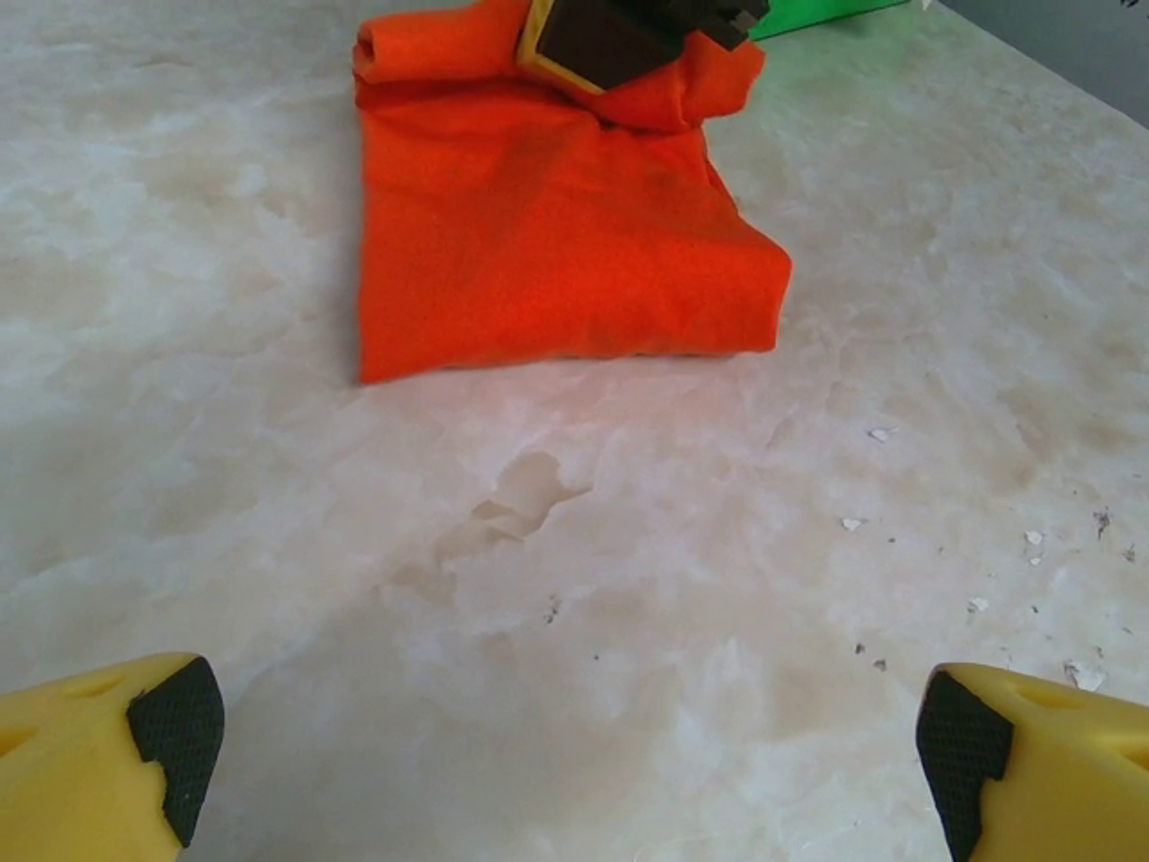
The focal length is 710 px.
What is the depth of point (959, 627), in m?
0.259
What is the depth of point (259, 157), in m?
0.336
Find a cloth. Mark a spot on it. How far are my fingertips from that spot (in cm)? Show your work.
Where the fingertips would meet: pixel (568, 694), depth: about 9.4 cm
Cloth: pixel (548, 219), depth: about 28.4 cm
Forward = object depth - fingertip depth = 28.4 - 9.4 = 19.0 cm
Right of the fingertips: about -0.6 cm
Down from the fingertips: about -12.1 cm
Straight-line distance = sqrt(forward^2 + right^2 + down^2) = sqrt(19.0^2 + (-0.6)^2 + (-12.1)^2) = 22.5 cm
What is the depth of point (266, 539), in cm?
23.2
